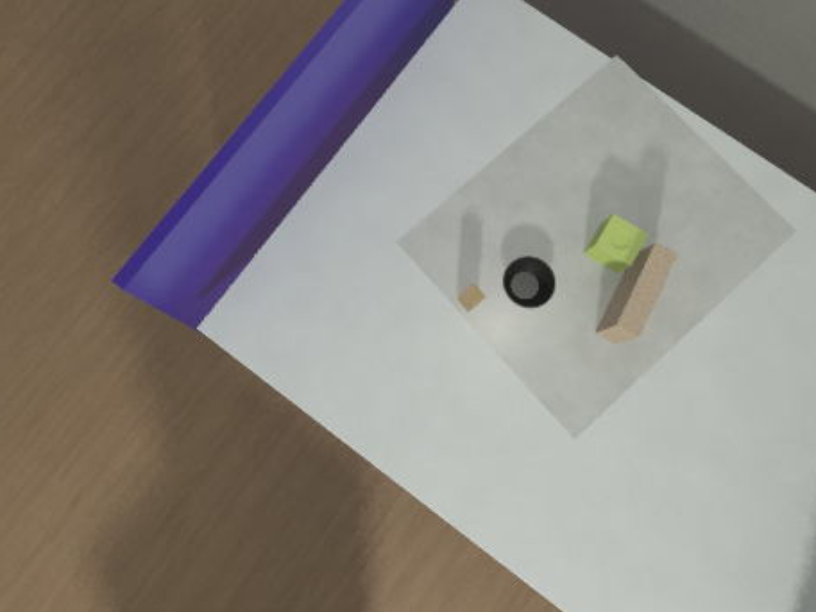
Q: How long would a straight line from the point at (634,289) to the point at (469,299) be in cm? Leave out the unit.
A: 24.8
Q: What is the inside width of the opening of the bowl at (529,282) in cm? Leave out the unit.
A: 8.2
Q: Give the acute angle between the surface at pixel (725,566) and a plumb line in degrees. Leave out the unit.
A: 90
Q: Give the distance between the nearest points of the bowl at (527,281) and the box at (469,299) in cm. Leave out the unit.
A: 4.1
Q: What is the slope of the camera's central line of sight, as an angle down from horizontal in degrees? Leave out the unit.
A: 80
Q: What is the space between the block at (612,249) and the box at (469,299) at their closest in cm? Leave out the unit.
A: 19.8
